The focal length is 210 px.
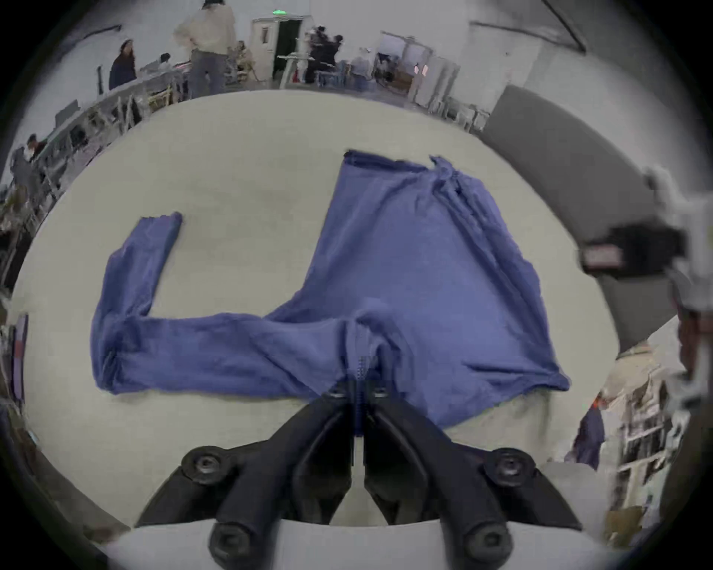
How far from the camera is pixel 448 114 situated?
480.4 centimetres

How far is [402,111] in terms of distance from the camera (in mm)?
823

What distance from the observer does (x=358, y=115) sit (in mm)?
563

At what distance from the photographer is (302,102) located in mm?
578

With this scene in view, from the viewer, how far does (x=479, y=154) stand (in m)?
0.690

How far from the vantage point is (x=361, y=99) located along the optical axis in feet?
2.683
